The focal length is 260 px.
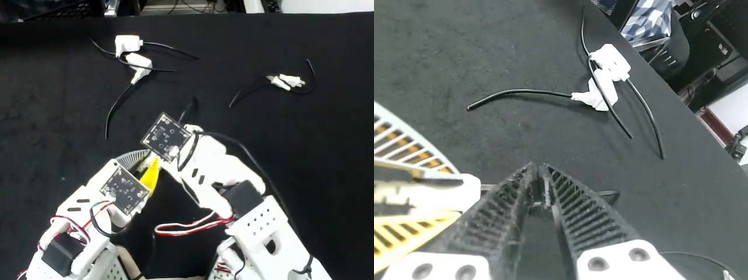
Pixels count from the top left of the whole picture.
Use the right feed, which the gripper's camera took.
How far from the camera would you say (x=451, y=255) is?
0.068 meters

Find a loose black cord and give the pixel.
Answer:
(521,91)

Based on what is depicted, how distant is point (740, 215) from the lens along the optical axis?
1.208 feet

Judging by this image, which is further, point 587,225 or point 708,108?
point 708,108

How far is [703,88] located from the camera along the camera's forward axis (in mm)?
1312

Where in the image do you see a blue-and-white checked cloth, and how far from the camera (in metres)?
[651,20], 0.677 metres

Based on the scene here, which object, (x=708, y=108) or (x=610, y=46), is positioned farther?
(x=708, y=108)

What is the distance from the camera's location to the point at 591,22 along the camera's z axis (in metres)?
0.421

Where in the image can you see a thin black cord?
[602,193]

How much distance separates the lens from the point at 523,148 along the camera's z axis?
0.929 ft

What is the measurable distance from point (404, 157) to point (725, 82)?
1.433 metres

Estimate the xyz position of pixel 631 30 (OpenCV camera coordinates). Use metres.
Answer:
(0.186, -0.266, 0.672)

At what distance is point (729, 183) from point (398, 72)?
446 mm

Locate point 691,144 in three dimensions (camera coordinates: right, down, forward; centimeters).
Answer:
(19.5, 1.1, 38.9)

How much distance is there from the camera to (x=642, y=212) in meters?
0.309

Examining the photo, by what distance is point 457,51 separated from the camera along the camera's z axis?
11.91 inches

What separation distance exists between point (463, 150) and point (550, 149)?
92 millimetres

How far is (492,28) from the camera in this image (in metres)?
0.338

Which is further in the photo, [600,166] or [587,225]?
[600,166]

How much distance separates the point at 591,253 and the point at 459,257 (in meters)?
0.034
